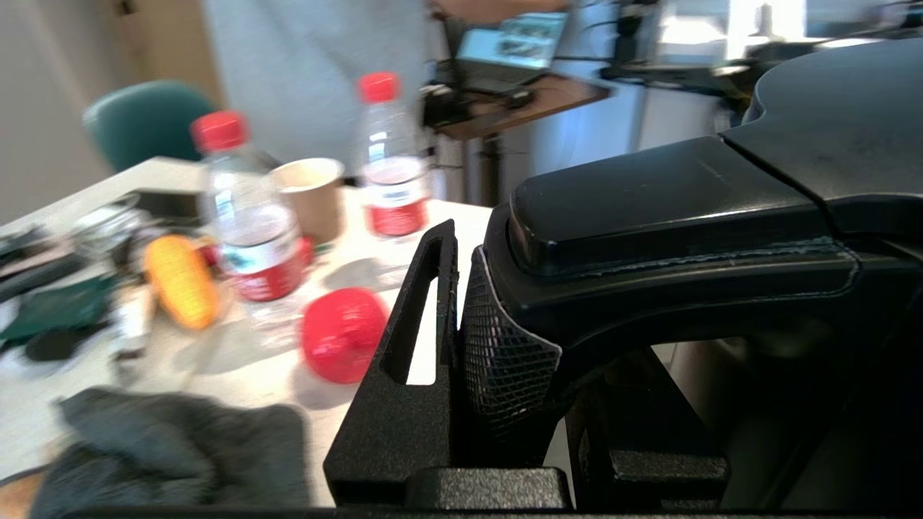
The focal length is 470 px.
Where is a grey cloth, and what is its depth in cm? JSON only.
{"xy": [180, 447], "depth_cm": 31.3}
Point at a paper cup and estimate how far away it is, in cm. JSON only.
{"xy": [310, 195], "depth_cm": 51.1}
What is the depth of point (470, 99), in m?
1.22
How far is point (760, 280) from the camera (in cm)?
6.3
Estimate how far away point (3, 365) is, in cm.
42.7
